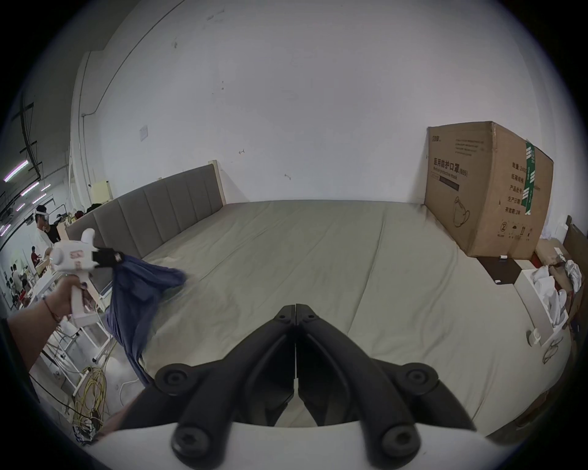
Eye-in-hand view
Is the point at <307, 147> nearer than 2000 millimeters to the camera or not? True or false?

True

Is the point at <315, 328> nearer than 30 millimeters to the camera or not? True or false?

False

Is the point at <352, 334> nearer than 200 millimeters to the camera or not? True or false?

False

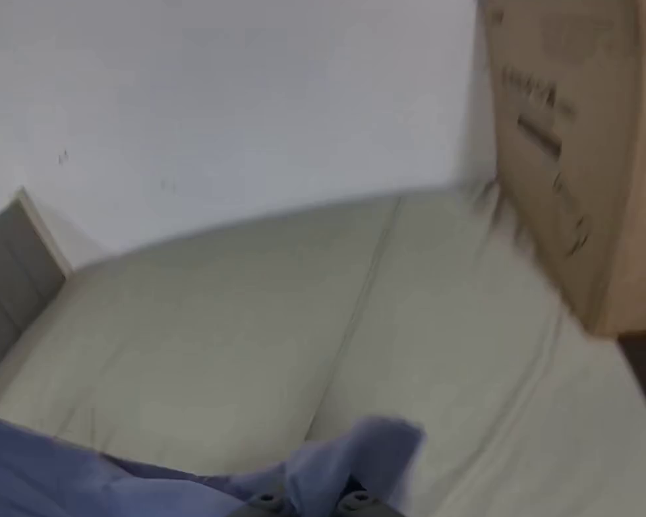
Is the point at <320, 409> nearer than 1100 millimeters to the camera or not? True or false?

True

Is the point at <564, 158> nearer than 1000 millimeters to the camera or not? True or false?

True

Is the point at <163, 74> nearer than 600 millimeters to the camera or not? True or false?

False

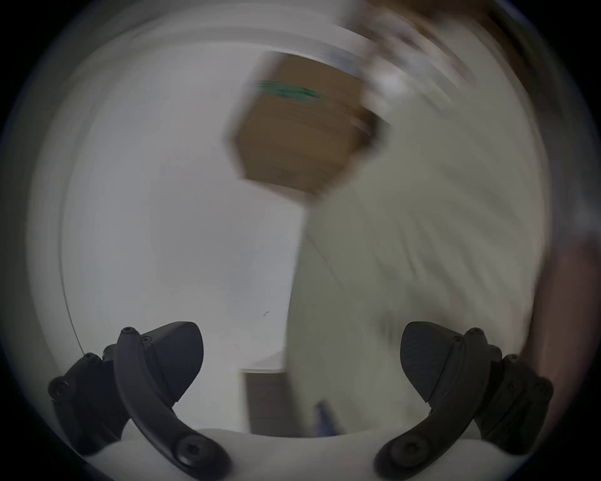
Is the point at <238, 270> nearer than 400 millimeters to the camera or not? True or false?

False

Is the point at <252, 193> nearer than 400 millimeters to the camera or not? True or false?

False

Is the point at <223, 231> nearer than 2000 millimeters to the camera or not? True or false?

True

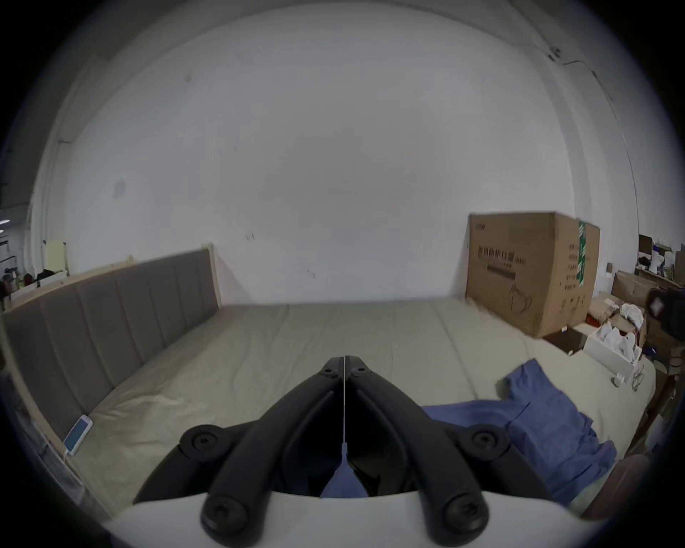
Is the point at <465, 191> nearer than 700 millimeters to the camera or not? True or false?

False

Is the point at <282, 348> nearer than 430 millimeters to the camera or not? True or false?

False

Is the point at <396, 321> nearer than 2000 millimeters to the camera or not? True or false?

True

